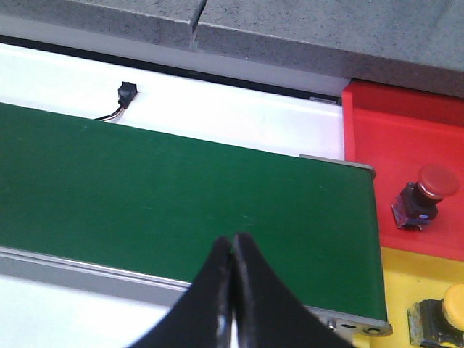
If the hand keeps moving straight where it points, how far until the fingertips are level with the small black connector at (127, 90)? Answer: 39.8 cm or so.
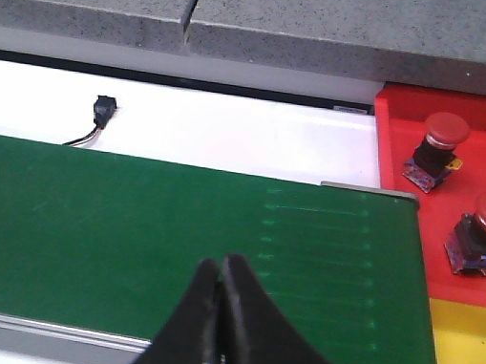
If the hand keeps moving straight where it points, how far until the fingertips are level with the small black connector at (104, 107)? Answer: 41.0 cm or so.
